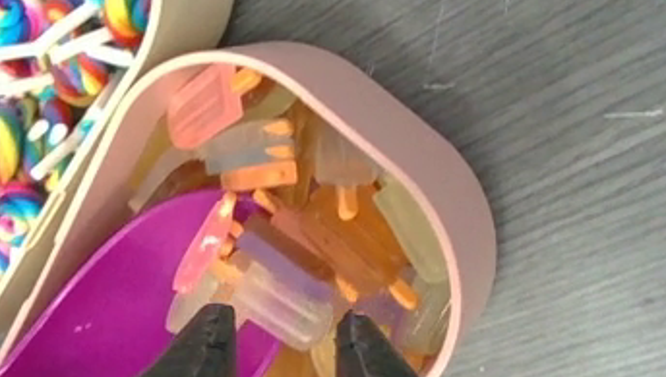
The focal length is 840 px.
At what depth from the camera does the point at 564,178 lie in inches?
8.21

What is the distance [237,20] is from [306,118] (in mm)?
50

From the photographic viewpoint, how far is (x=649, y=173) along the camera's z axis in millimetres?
200

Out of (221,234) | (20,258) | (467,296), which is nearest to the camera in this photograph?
(467,296)

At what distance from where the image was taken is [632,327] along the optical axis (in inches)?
8.30

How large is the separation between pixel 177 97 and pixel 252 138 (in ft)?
0.079

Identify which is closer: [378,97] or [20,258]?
[378,97]

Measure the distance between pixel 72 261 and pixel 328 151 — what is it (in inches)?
3.37

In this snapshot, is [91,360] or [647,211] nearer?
[647,211]

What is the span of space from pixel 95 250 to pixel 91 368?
0.040 meters

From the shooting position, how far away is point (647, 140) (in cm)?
19.8

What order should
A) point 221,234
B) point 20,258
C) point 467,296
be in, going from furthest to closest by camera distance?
point 20,258 > point 221,234 > point 467,296

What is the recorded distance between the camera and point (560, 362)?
22.1 cm

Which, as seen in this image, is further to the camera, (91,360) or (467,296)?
(91,360)

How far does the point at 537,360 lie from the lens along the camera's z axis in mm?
224

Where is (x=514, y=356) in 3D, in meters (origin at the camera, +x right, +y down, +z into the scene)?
(0.049, 0.046, 0.227)

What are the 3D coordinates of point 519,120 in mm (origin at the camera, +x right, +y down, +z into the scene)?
(46, -16, 210)

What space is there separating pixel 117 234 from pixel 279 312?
0.053 metres

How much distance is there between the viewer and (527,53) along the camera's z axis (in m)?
0.205

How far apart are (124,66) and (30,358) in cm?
9.2

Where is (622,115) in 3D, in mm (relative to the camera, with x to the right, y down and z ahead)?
(67, -17, 199)

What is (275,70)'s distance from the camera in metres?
0.184

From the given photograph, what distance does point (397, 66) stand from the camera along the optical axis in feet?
0.719
